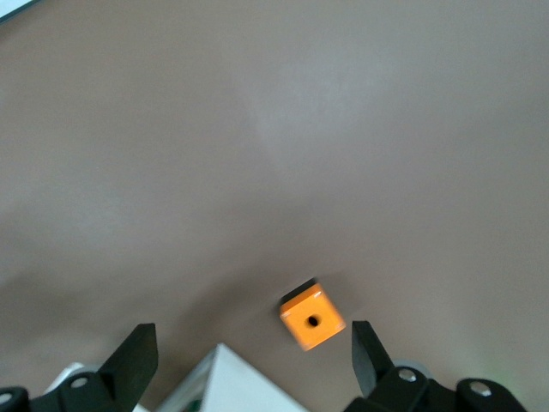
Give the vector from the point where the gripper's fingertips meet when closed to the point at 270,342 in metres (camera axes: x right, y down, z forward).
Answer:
(0.000, 0.189, 0.444)

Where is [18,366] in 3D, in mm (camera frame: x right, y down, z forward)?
(-480, 295, 612)

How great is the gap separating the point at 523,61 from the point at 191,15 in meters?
0.53

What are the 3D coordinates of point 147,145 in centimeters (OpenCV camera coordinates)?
(-21.3, -10.2, 54.8)

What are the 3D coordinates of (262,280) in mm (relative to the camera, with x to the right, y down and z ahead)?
(-26, 129, 587)

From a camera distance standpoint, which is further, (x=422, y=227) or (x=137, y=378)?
(x=422, y=227)

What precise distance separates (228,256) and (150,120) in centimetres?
26.1

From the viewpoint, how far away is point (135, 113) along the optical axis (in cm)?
53.9

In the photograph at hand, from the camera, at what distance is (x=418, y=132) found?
54.1 cm

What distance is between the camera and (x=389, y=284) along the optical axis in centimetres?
58.7

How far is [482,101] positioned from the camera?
0.53 metres

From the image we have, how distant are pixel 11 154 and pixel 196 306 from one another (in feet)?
1.33

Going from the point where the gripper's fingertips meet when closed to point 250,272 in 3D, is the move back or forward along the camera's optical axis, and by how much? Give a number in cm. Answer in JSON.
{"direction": "forward", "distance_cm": 42.1}

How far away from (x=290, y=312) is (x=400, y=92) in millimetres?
396

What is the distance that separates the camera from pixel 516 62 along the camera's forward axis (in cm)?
52.1

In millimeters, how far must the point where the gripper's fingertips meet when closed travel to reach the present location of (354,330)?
49

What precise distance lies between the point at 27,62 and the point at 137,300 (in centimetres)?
43.3

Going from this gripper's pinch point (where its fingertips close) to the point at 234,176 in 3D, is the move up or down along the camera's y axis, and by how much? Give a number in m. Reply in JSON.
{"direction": "up", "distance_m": 0.111}

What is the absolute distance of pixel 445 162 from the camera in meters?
0.55

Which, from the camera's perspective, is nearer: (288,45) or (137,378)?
(137,378)

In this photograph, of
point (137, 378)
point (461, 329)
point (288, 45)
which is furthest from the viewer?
point (461, 329)

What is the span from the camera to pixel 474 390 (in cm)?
9.5

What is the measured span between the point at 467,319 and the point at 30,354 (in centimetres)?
80.4

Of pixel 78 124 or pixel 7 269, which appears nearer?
pixel 78 124

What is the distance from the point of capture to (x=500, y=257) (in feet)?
1.89

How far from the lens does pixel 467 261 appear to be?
57.8 centimetres

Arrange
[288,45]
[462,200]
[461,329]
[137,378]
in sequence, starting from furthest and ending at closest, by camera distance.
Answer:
[461,329]
[462,200]
[288,45]
[137,378]
